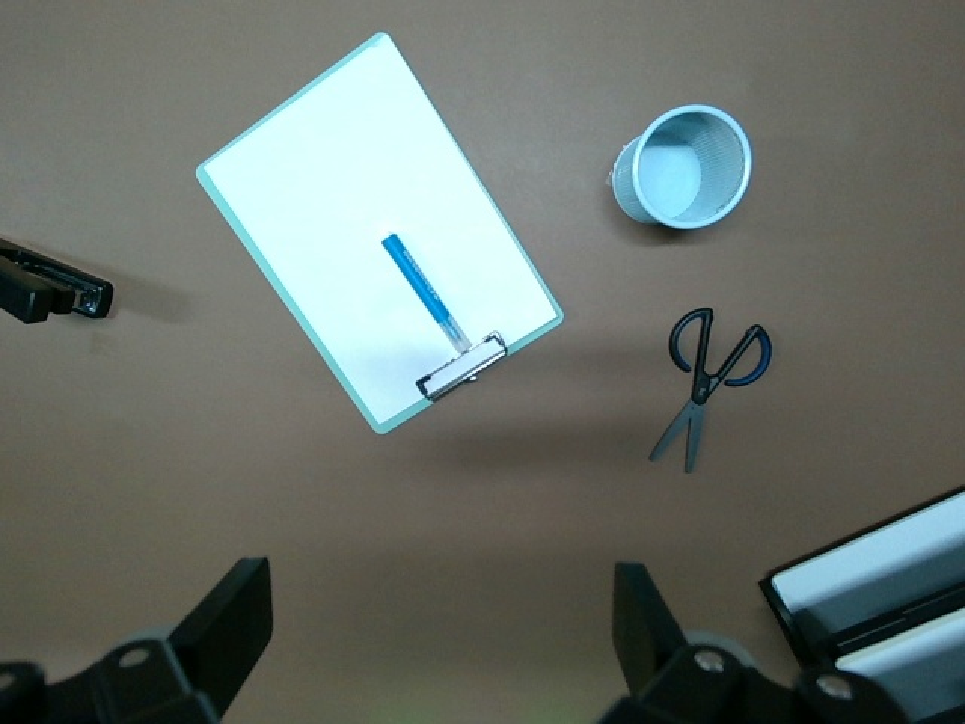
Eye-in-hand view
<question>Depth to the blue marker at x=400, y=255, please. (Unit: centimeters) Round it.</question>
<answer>54</answer>
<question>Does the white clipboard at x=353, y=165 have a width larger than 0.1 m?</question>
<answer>Yep.</answer>
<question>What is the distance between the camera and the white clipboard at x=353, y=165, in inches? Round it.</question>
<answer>21</answer>
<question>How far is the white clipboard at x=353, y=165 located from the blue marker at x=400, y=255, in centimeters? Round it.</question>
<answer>9</answer>
